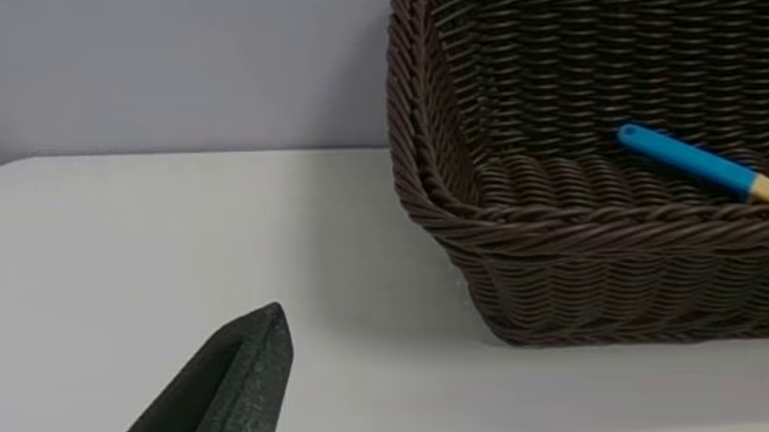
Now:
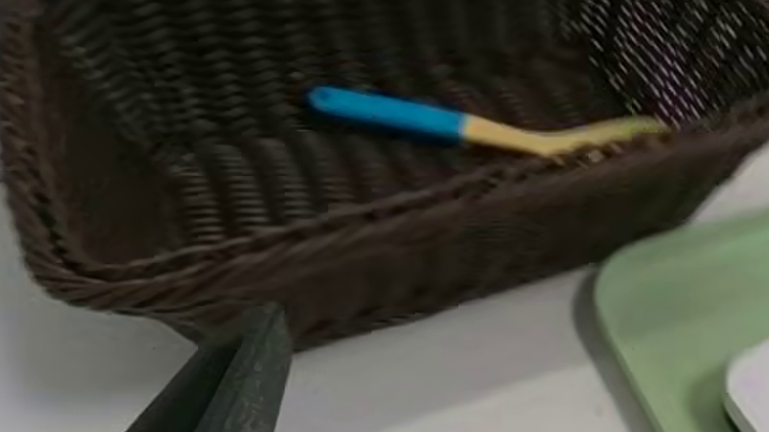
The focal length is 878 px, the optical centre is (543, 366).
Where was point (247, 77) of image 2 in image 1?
[567, 102]
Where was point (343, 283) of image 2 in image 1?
[642, 280]
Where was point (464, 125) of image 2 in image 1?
[753, 180]
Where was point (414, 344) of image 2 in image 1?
[673, 362]
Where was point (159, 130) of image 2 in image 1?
[480, 131]
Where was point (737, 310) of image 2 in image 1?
out of view
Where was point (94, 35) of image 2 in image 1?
[459, 37]
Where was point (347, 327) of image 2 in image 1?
[619, 330]
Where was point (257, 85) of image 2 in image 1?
[573, 111]
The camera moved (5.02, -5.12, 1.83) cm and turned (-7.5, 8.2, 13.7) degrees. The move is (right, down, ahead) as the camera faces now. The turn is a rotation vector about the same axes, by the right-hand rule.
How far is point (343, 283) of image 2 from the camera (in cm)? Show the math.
Match in image 1: (642, 280)
Lens distortion: small
Without the rotation = (642, 280) rotated by (7.5, -8.2, -13.7) degrees = (480, 157)
Parallax in x = 480 - 343 = 137 px
Pixels from centre = 480 - 543 = -63 px
Depth = (focal length * move right - pixels from centre * move ahead) / parallax = (878 * 5.02 - (-63) * 1.83) / 137 = (4407.56 - (-115.29)) / 137 = 4522.85 / 137 = 33.0 cm
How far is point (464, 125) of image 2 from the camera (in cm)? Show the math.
Match in image 1: (753, 180)
Lens distortion: small
Without the rotation = (753, 180) rotated by (7.5, -8.2, -13.7) degrees = (566, 31)
Parallax in x = 566 - 464 = 102 px
Pixels from centre = 566 - 543 = 23 px
Depth = (focal length * move right - pixels from centre * move ahead) / parallax = (878 * 5.02 - 23 * 1.83) / 102 = (4407.56 - 42.09) / 102 = 4365.47 / 102 = 42.8 cm
